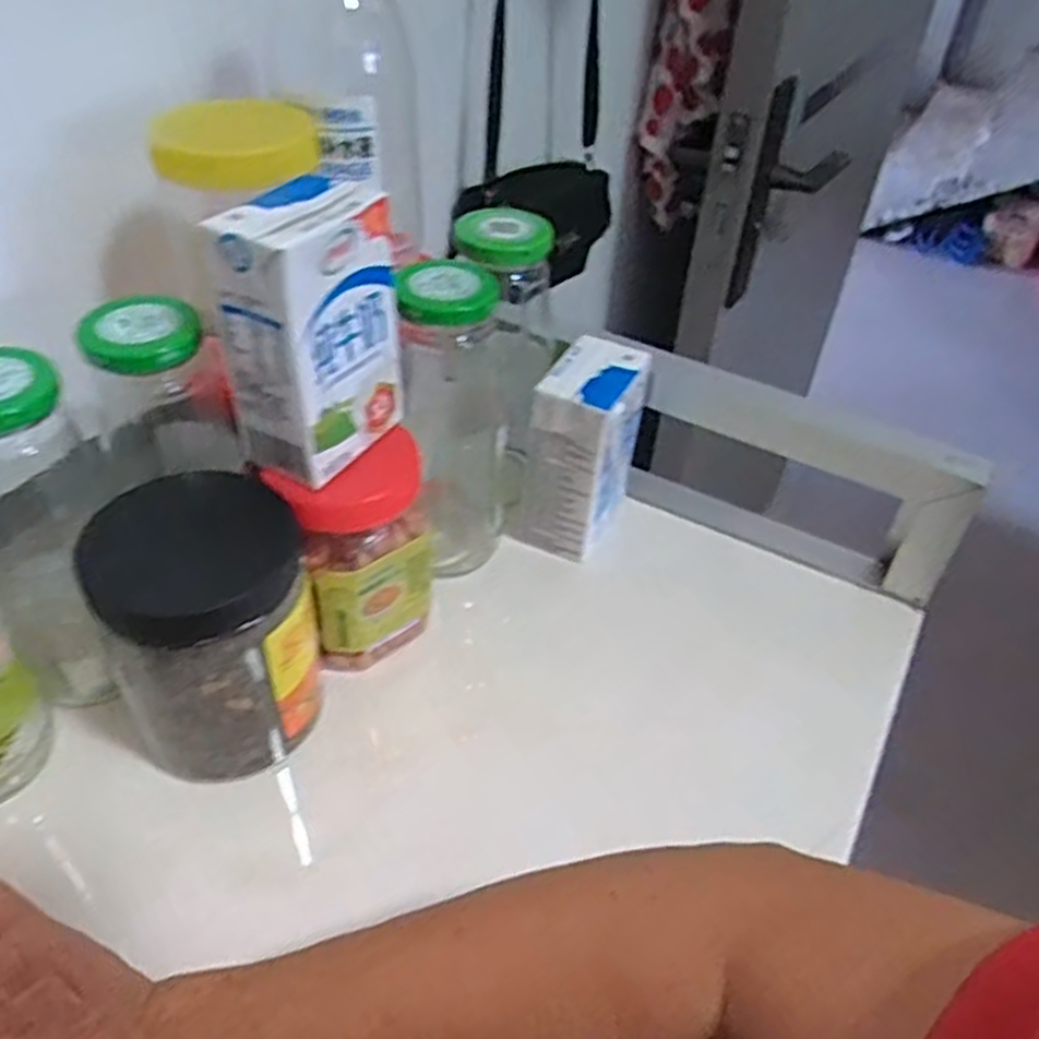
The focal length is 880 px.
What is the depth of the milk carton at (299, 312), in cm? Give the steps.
Opposite edges: (285, 183), (341, 471)
Actual size ≈ 12.0 cm
Size in pixels = √((341 - 285)² + (471 - 183)²) = 293 px
Depth = focal length × actual size / size in pixels = 880 × 12.0 / 293 = 36.0 cm
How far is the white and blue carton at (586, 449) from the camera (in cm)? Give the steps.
Opposite edges: (603, 338), (555, 554)
Actual size ≈ 12.3 cm
Size in pixels = √((603 - 555)² + (554 - 338)²) = 221 px
Depth = focal length × actual size / size in pixels = 880 × 12.3 / 221 = 49.0 cm
